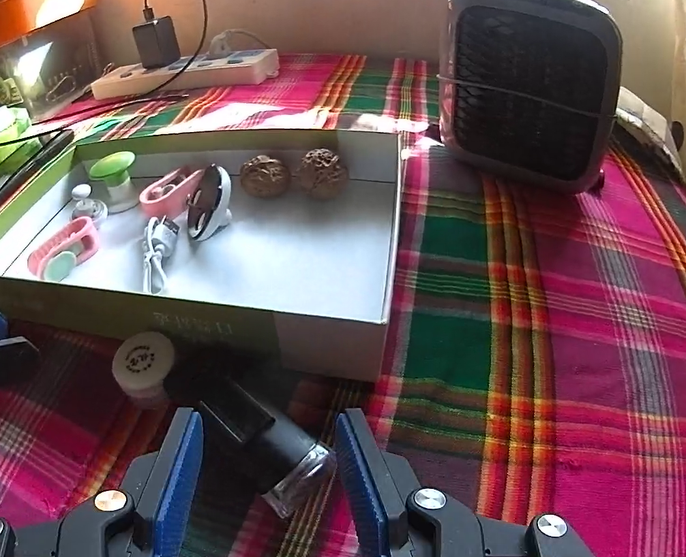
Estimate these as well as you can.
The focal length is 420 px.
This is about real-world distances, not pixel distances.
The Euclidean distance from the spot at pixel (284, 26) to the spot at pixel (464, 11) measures 15.5 in.
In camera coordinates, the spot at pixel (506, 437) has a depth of 5.6 in.
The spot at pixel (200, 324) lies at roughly 5.8 in from the camera.
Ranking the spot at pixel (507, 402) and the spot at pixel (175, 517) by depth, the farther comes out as the spot at pixel (507, 402).
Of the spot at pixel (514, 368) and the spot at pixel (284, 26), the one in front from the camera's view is the spot at pixel (514, 368).
